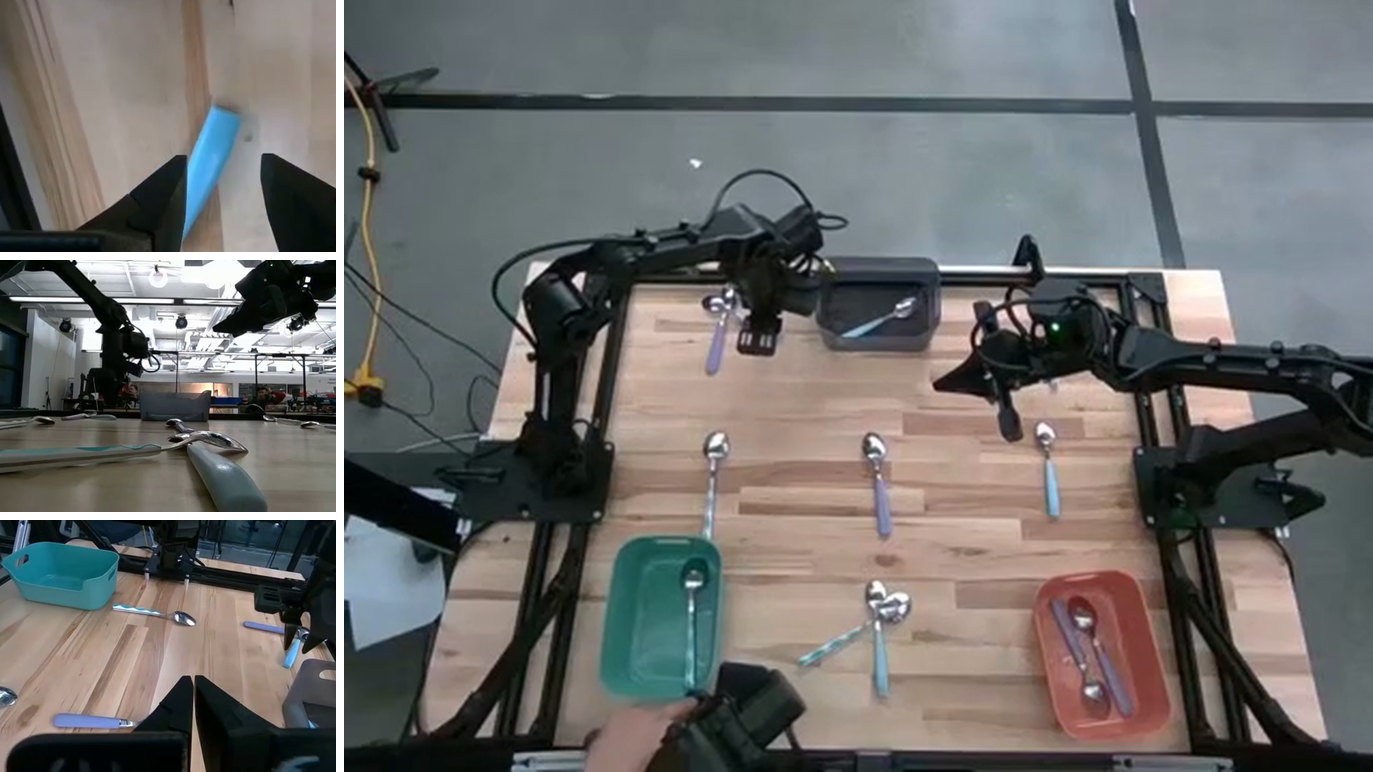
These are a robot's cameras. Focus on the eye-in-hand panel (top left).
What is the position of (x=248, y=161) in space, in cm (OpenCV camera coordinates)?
(3.8, 1.6, 13.9)

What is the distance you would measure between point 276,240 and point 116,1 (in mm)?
103

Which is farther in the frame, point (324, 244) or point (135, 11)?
point (135, 11)

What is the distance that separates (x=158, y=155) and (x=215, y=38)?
0.193ft

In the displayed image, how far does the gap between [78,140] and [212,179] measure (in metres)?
0.06

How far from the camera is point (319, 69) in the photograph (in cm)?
11.9

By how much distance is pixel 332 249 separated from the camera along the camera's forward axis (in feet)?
0.20

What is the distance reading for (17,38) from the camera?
0.429 feet

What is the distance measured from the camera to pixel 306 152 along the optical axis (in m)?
0.13

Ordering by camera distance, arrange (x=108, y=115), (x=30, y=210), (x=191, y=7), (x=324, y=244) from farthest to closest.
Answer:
(x=30, y=210), (x=108, y=115), (x=191, y=7), (x=324, y=244)

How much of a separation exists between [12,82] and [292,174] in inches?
4.74

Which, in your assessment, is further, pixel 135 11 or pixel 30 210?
pixel 30 210

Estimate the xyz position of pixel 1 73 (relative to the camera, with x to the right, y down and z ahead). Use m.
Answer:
(-0.071, -0.022, 0.138)

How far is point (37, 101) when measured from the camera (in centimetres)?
14.1

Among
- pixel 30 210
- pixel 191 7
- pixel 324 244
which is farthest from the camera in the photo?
pixel 30 210

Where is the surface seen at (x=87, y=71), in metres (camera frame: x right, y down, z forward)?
(-0.034, -0.023, 0.132)

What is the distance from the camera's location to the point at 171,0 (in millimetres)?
117

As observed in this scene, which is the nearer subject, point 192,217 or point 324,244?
point 324,244

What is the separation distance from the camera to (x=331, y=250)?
6.0 centimetres

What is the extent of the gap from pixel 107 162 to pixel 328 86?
104 millimetres

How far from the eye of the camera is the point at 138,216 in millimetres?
64

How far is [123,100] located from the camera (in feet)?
0.44

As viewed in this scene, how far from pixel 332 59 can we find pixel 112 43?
9.0 cm
